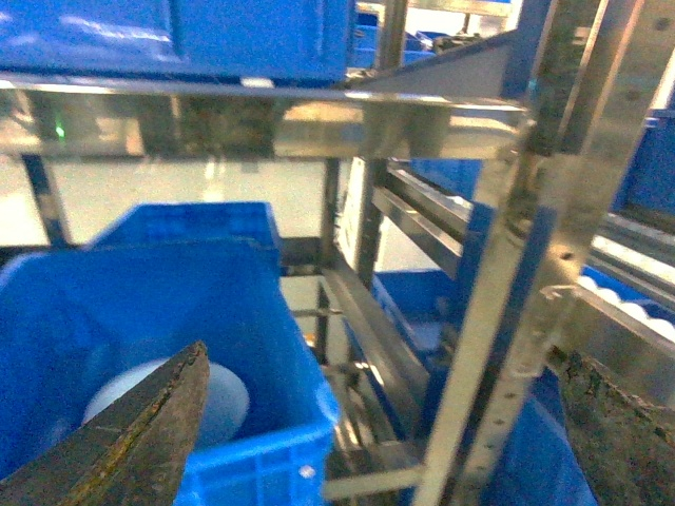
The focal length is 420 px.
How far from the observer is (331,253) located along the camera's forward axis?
1.146 meters

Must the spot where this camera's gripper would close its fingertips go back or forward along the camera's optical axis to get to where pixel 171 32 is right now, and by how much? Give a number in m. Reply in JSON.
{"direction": "forward", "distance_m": 0.180}

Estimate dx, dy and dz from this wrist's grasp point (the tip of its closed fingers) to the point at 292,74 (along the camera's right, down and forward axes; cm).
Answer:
(-4.6, -15.8, 20.3)

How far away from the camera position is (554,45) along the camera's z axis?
31.3 centimetres

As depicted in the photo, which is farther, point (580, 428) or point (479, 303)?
point (479, 303)

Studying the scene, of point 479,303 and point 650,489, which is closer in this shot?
point 650,489

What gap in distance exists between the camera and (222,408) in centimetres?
56.5

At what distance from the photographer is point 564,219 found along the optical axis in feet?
1.274

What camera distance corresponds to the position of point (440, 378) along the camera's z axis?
486 millimetres

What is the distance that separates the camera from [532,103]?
33.1cm

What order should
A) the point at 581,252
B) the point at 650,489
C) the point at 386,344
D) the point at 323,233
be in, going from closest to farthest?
the point at 650,489 → the point at 581,252 → the point at 386,344 → the point at 323,233

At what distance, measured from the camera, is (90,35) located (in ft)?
0.902

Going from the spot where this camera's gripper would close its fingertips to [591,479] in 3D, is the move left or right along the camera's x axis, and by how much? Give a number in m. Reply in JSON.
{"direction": "right", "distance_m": 0.042}

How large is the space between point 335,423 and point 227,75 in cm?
27.2

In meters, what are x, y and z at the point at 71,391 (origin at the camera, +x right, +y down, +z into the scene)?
(-0.376, 0.179, 0.582)

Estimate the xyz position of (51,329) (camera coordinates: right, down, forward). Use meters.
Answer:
(-0.440, 0.102, 0.636)

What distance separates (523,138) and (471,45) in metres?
0.151

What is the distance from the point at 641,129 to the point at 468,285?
197mm

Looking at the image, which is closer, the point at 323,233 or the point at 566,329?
the point at 566,329

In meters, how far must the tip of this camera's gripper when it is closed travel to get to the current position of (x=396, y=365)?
0.620

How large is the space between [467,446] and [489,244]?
293mm

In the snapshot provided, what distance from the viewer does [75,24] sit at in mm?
272

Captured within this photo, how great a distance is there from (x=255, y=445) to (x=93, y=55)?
0.291 m

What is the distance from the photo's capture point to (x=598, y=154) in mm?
359

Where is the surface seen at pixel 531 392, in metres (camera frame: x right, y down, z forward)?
(0.262, 0.183, 0.590)

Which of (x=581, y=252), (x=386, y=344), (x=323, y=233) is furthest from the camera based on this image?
(x=323, y=233)

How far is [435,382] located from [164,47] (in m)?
0.427
